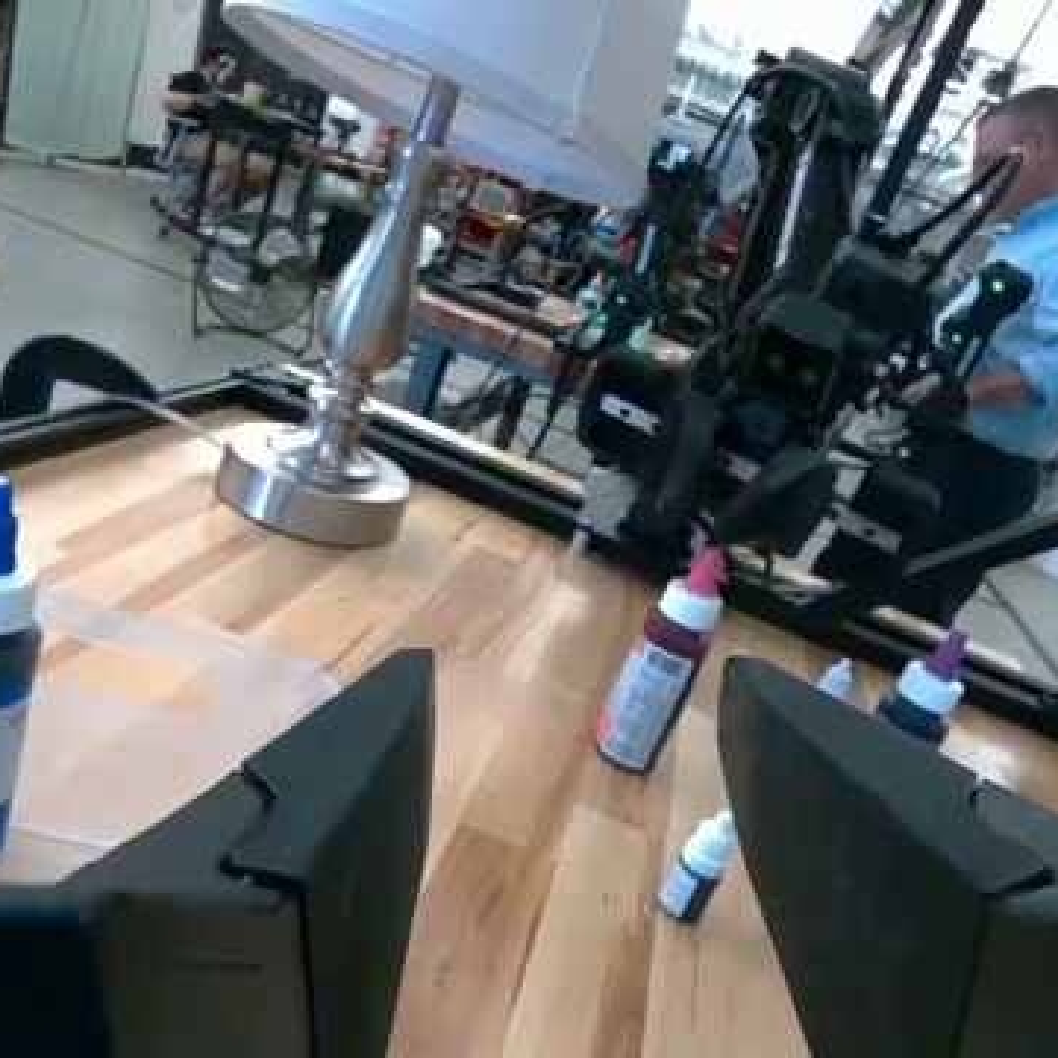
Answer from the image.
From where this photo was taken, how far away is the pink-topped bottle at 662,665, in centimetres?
approximately 46.6cm
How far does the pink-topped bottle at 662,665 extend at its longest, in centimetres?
approximately 11.9cm
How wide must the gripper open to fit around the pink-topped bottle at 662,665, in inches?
approximately 1.4in
